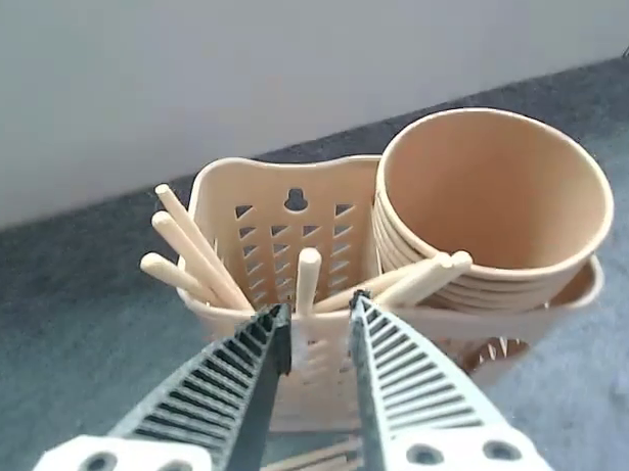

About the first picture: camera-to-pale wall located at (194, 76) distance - 0.348m
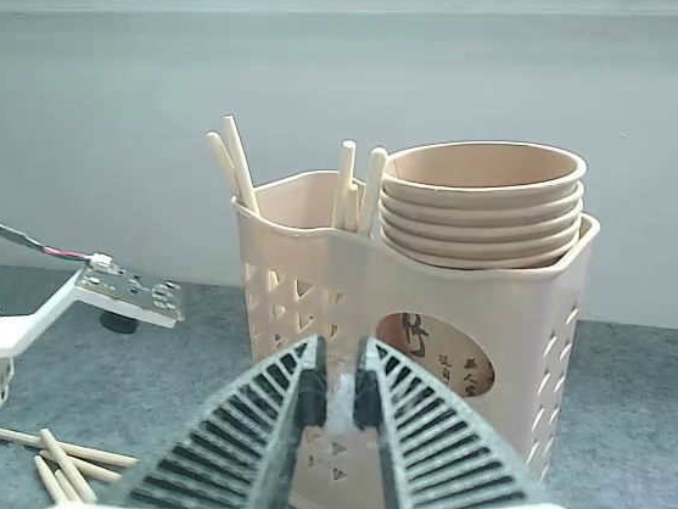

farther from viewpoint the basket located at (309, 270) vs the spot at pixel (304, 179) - The spot at pixel (304, 179)
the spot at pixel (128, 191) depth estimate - 0.535m
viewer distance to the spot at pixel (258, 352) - 0.269m
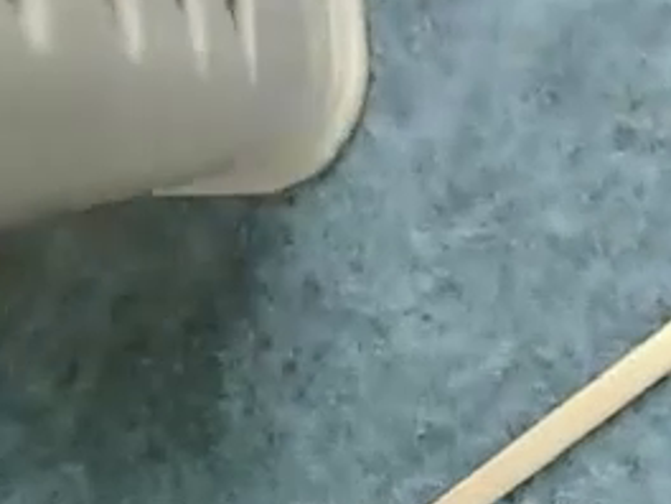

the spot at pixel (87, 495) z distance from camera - 0.193m
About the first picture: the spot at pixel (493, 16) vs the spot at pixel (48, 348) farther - The spot at pixel (493, 16)
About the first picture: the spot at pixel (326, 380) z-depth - 0.200m
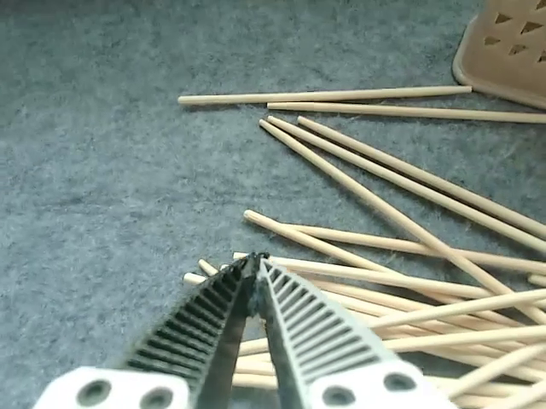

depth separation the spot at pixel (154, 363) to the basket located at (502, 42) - 0.137m
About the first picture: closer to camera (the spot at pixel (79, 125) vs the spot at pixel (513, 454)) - The spot at pixel (513, 454)
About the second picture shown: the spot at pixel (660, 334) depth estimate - 0.441m
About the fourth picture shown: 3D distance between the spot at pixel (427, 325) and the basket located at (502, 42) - 0.166m
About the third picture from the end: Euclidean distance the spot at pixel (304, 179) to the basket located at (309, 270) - 0.076m
